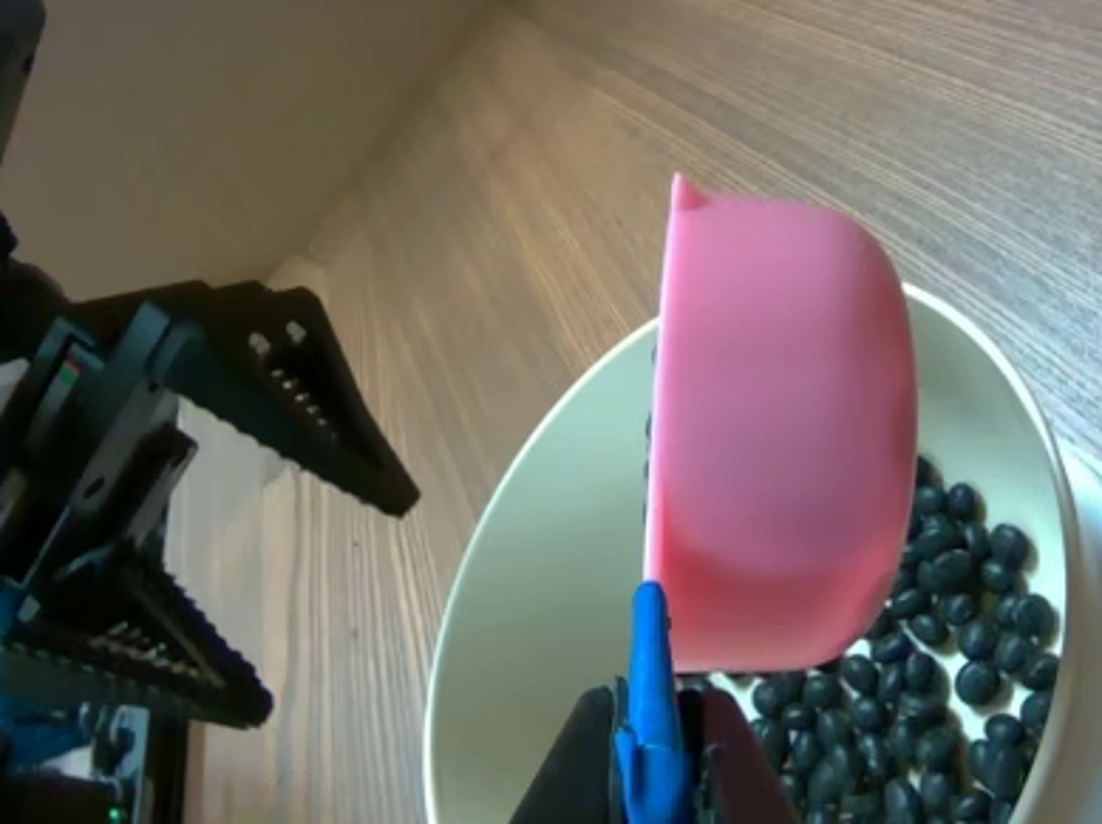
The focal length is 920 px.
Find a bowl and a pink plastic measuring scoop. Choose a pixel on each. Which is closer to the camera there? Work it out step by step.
Bowl: pixel (548, 579), depth ≈ 26.3 cm
Pink plastic measuring scoop: pixel (780, 474), depth ≈ 12.1 cm
Compare the depths: 12.1 < 26.3
Answer: pink plastic measuring scoop
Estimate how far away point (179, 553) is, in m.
0.733
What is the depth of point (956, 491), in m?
0.225
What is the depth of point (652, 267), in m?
0.449
